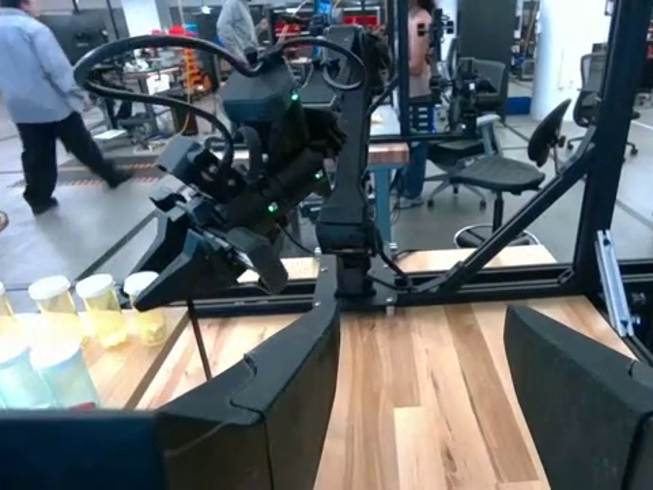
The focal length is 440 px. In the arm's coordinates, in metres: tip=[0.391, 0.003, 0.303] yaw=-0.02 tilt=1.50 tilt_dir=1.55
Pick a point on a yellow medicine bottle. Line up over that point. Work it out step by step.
Yellow medicine bottle: at (51, 294)
Spot straight below the gripper: below the picture
Error right in the picture ≈ -0.292 m
Error up in the picture ≈ 0.217 m
Picture right, in the arm's axes = (cos(yaw), sin(yaw)) = (cos(-0.02), sin(-0.02)) = (1.000, -0.020)
Picture up, in the arm's axes = (-sin(yaw), cos(yaw)) = (0.020, 1.000)
Move = error right * picture right + error up * picture up = -0.292 * (1.000, -0.020) + 0.217 * (0.020, 1.000) = (-0.288, 0.223) m
New position = tip + move = (0.391, 0.003) + (-0.288, 0.223) = (0.103, 0.226) m
Distance to move = sqrt((-0.288)^2 + 0.223^2) = 0.364 m
Lined up before moving (within 0.02 m)? 0.364 >= 0.02, so no
